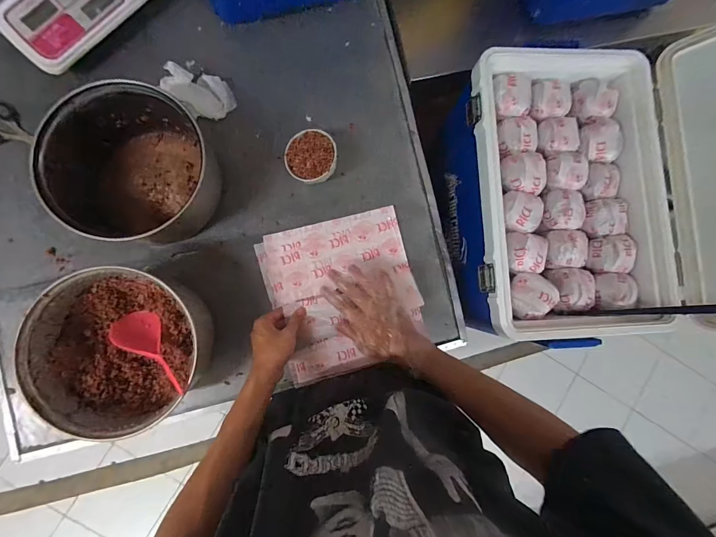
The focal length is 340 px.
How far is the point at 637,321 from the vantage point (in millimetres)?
605

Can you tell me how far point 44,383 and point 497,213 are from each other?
28.32 inches

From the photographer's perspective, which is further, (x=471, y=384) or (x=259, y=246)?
(x=259, y=246)

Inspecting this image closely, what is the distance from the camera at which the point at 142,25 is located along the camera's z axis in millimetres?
600

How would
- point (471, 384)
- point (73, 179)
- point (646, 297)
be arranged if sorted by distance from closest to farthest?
1. point (471, 384)
2. point (73, 179)
3. point (646, 297)

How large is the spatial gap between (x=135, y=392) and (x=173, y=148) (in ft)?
1.370

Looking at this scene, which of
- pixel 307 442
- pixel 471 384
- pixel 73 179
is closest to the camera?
pixel 307 442

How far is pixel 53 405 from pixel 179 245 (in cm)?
28.1

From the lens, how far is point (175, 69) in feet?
1.870

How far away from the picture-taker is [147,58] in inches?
24.42

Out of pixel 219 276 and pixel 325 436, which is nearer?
pixel 325 436

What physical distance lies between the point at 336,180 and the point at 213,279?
0.286 m

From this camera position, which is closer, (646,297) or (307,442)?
(307,442)

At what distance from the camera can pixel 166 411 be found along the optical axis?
477mm

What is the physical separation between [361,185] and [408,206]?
3.84 inches

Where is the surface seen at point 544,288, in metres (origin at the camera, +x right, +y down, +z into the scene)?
(0.313, 0.034, 0.576)

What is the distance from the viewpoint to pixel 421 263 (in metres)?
0.650

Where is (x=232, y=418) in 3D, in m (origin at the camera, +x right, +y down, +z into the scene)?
(-0.164, 0.196, 0.449)

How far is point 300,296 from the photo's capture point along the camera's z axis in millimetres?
619

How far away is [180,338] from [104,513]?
137.5 cm

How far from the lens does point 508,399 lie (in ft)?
1.497

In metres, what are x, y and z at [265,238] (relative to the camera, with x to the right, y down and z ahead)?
(-0.165, -0.053, 0.613)

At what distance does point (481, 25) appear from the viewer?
0.741 metres
